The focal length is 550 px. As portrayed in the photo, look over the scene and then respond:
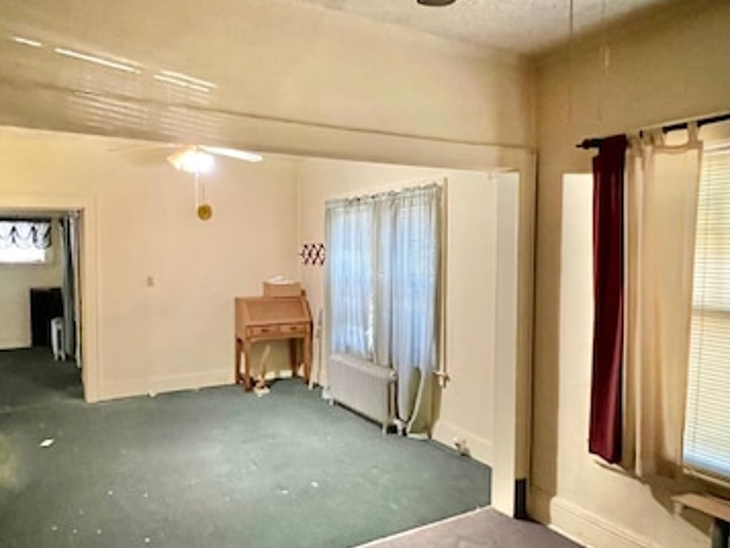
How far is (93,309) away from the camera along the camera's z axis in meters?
5.44

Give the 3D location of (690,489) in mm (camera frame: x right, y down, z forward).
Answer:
(1402, 939, 2514)

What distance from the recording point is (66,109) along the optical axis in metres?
1.88

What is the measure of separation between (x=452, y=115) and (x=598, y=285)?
3.60 feet

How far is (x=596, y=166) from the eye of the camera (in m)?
2.66

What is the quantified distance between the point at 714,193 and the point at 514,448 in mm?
1632

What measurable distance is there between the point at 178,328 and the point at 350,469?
2.99m

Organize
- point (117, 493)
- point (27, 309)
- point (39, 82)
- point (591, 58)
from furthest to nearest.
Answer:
point (27, 309)
point (117, 493)
point (591, 58)
point (39, 82)

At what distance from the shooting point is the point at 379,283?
16.7 ft

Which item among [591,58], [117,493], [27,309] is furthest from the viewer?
[27,309]

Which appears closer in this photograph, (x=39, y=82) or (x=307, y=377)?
(x=39, y=82)

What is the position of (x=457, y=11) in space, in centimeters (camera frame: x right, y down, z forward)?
(40, -117, 248)

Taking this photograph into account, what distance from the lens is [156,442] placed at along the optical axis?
4.29 m

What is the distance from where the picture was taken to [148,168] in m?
5.72

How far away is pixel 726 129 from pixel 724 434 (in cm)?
126

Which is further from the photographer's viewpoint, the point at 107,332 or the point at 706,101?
the point at 107,332

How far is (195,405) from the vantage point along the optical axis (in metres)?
5.33

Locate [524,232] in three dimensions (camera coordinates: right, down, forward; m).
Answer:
(0.87, -0.23, 3.13)

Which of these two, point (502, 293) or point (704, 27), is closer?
point (704, 27)

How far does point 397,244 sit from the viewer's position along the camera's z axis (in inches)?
191

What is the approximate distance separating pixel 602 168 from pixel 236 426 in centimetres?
356

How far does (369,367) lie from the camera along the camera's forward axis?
504cm

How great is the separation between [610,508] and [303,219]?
471 centimetres
